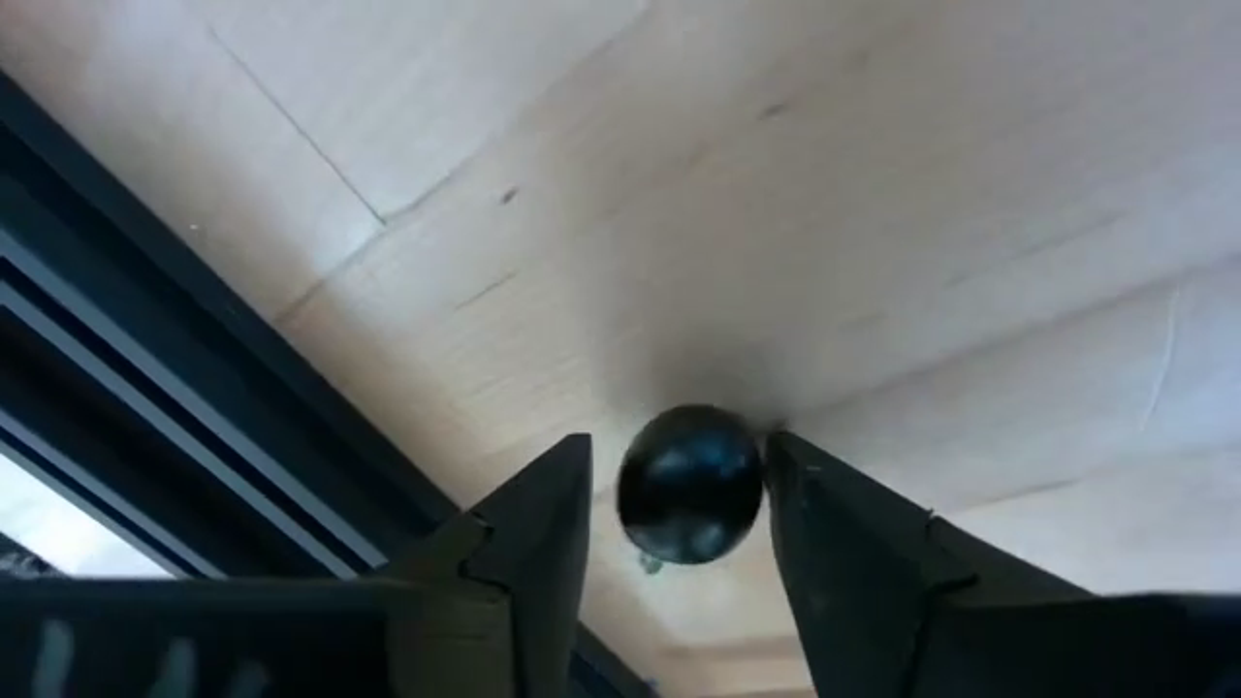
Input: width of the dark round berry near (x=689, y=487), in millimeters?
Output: Maybe 22mm.
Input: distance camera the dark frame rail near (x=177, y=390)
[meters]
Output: Looks like 0.106m.
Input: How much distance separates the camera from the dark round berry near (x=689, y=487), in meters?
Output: Maybe 0.089m.
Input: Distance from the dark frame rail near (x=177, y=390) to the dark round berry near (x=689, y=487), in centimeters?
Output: The distance is about 8.8cm.
